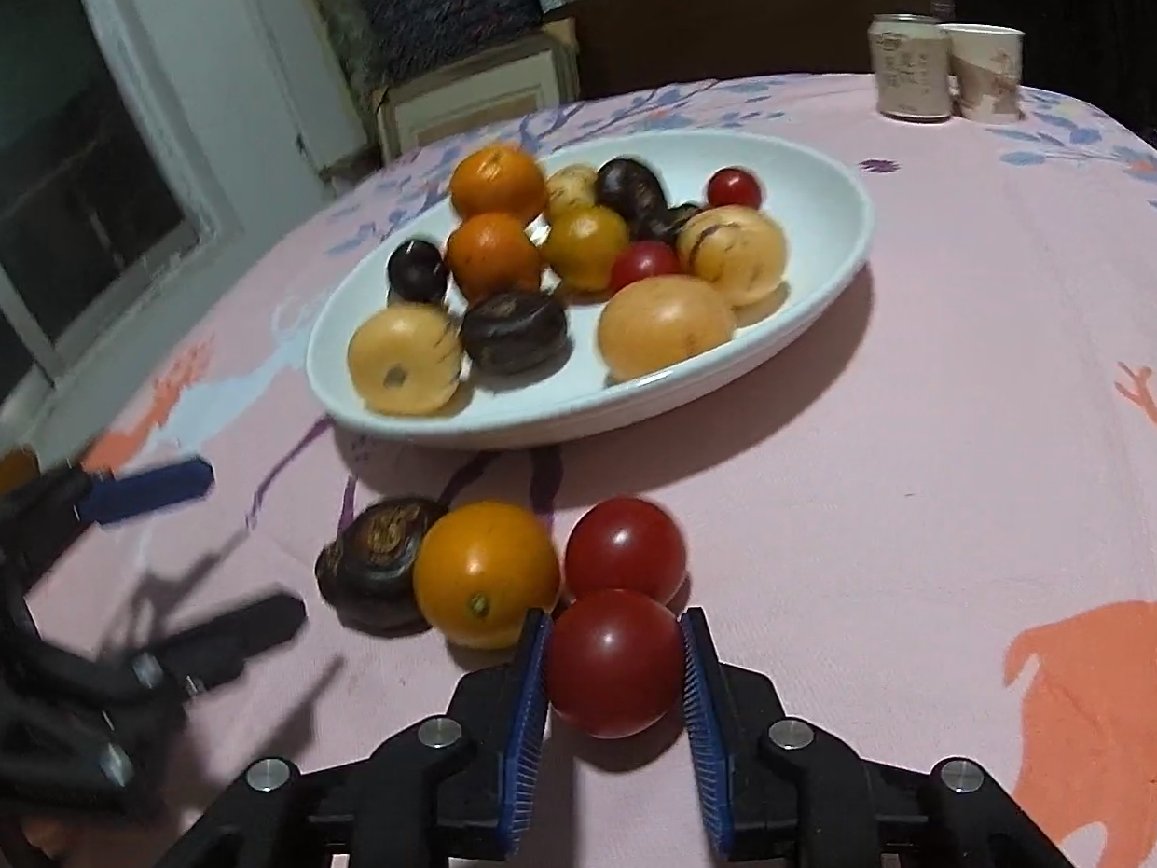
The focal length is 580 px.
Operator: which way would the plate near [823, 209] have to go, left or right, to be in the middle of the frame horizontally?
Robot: left
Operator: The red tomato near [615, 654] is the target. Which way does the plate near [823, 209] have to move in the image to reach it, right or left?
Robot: left
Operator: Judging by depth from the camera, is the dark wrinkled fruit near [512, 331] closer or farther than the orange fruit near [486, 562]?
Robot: farther
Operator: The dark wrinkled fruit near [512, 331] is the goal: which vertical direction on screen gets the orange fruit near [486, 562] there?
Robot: up
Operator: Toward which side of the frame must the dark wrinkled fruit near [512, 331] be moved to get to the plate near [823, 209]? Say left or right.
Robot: right
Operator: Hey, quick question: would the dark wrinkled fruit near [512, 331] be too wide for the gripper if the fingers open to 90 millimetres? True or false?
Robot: false
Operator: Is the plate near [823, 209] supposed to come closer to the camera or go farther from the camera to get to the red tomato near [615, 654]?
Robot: closer
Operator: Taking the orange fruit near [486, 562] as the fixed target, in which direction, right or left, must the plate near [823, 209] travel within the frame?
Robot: left
